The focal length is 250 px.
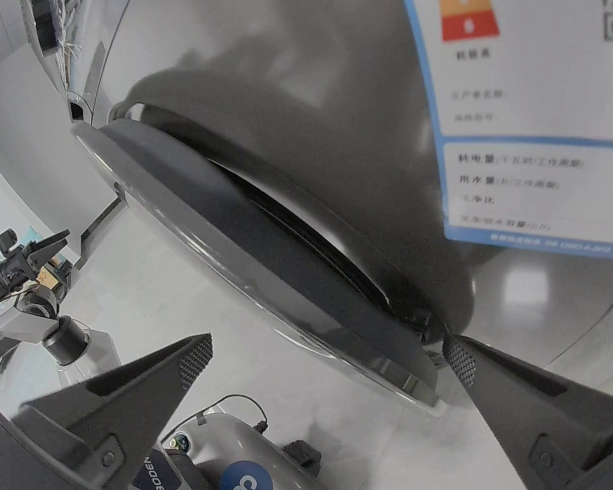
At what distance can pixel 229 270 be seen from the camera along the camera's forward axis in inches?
3.14

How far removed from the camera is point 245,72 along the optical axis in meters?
0.059

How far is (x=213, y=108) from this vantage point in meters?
0.082

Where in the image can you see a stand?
[5,294]

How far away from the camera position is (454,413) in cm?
45.2

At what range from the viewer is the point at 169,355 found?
80 mm

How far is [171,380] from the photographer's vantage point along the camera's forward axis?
77mm

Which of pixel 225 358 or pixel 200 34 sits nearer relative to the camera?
pixel 200 34

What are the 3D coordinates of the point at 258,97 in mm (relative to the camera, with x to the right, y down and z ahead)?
(-15, -43, 66)

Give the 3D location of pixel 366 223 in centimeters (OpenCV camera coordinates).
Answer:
(2.1, -0.8, 8.8)

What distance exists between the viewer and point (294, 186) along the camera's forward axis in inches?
3.74

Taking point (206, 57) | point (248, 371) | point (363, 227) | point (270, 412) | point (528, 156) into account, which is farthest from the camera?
point (248, 371)

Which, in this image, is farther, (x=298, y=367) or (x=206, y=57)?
(x=298, y=367)

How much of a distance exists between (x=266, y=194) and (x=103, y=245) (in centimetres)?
292.0

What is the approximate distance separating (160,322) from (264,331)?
61.7cm

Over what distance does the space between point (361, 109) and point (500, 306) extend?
0.092 m

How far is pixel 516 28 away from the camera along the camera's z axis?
0.022 meters

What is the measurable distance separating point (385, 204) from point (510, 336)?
9.8 cm
